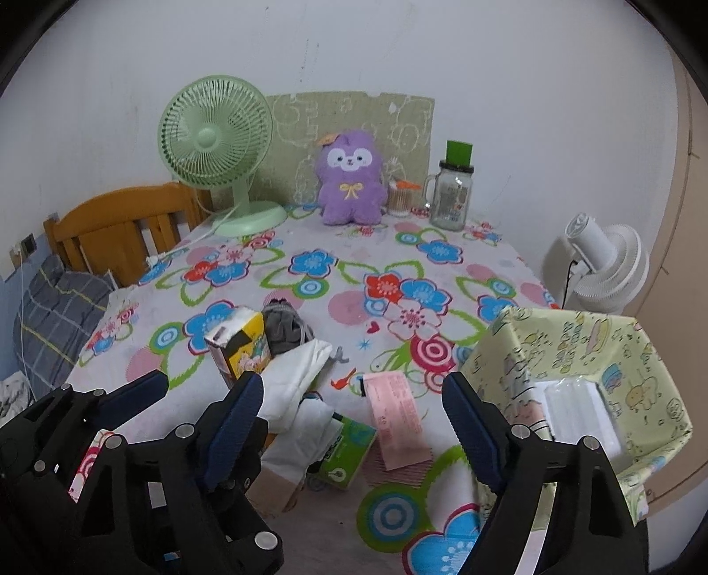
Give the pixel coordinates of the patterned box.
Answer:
(575, 376)

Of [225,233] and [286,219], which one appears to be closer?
[225,233]

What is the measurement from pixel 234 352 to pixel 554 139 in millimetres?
848

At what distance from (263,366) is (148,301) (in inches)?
10.35

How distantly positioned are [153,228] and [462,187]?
83.7cm

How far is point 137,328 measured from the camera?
11.58 inches

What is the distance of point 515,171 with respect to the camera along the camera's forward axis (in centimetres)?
56.2

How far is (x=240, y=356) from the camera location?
0.688 feet

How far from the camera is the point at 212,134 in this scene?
33.8 cm

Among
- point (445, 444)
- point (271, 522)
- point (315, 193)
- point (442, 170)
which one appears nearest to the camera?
point (271, 522)

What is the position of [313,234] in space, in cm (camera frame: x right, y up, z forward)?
(-7.4, 13.0, 50.3)

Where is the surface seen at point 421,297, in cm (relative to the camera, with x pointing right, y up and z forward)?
(9.1, 0.7, 35.3)

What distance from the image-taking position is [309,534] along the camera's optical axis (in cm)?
14.1

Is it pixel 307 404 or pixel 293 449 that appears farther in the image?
pixel 307 404

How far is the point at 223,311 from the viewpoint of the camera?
1.081ft

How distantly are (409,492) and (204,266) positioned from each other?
1.453 ft

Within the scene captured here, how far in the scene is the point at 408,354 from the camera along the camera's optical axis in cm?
27.8

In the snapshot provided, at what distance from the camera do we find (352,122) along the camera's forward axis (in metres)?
0.53
